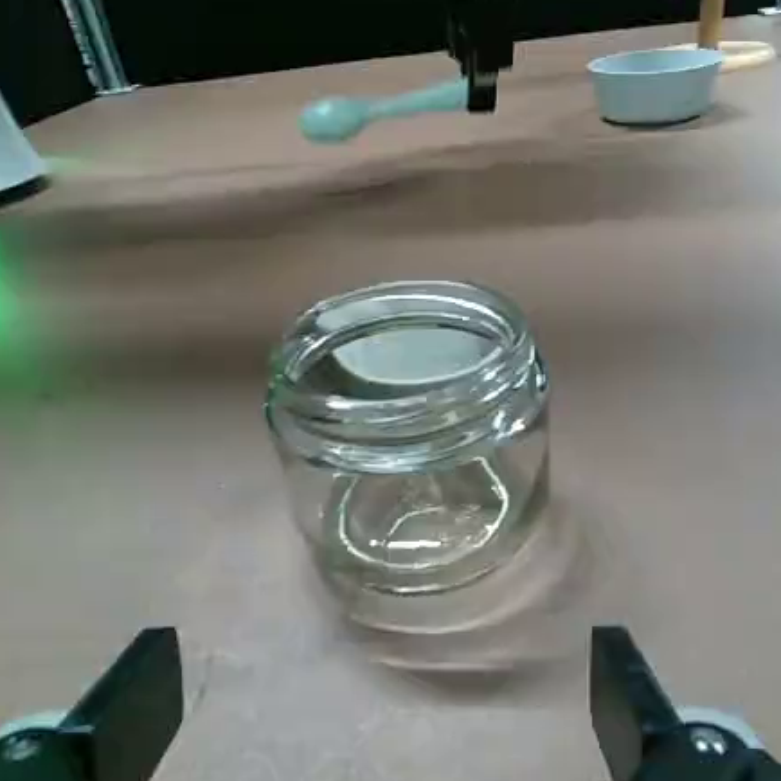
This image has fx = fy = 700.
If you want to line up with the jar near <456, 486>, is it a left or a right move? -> right
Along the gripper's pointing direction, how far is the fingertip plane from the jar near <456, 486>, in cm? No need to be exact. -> 7cm
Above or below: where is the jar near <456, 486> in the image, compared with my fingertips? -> above
